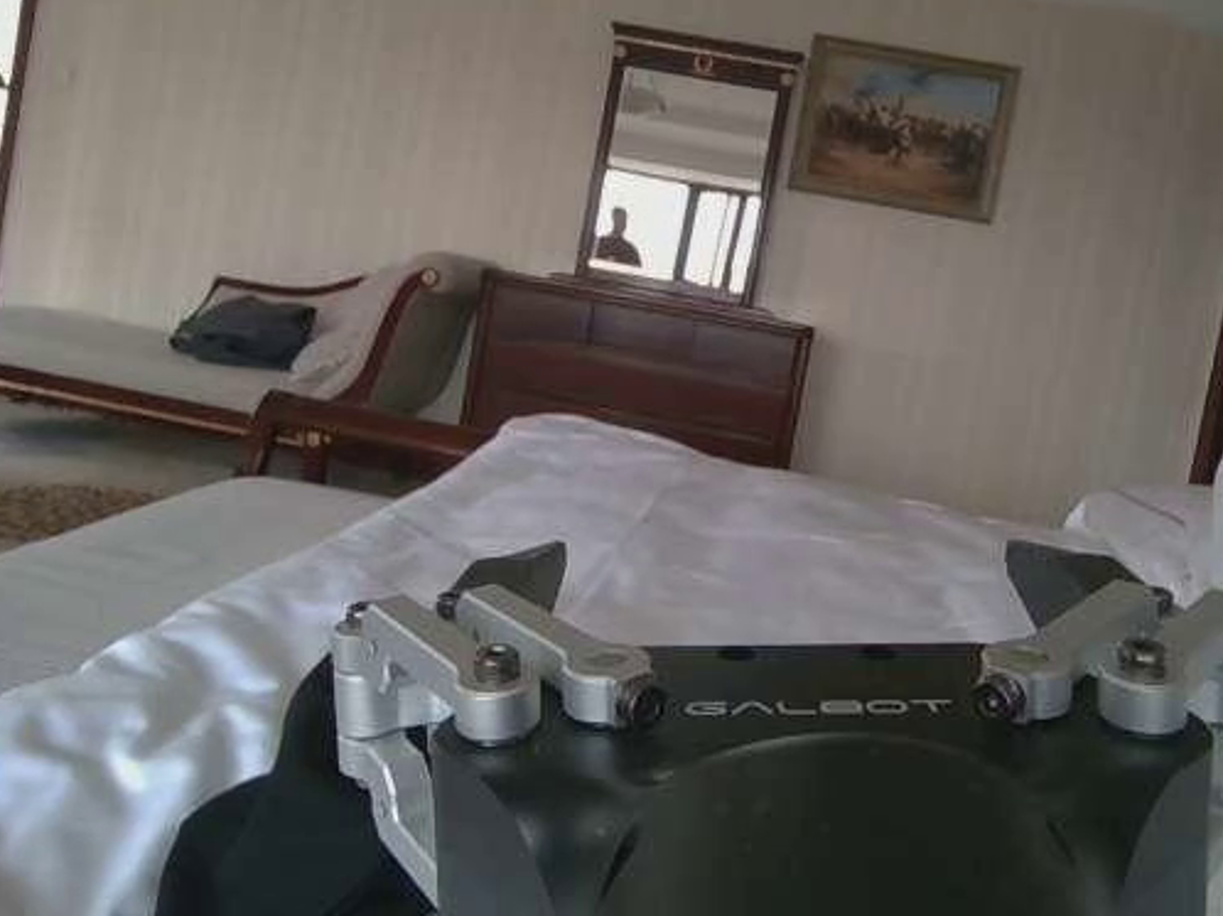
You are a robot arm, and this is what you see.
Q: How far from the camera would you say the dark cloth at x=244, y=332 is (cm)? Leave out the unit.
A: 325.0
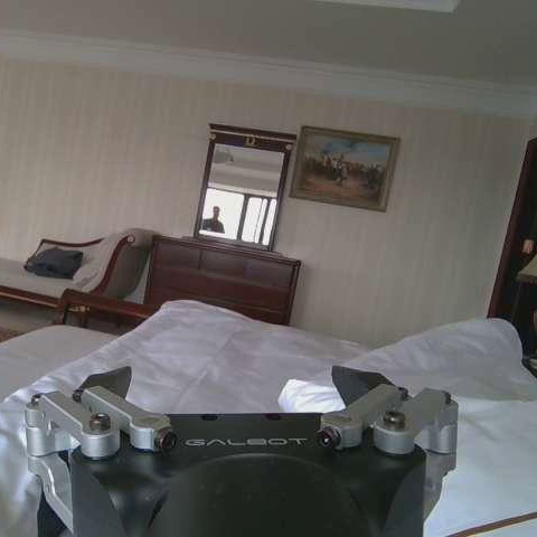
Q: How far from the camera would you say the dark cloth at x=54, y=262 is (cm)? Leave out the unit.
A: 349.3
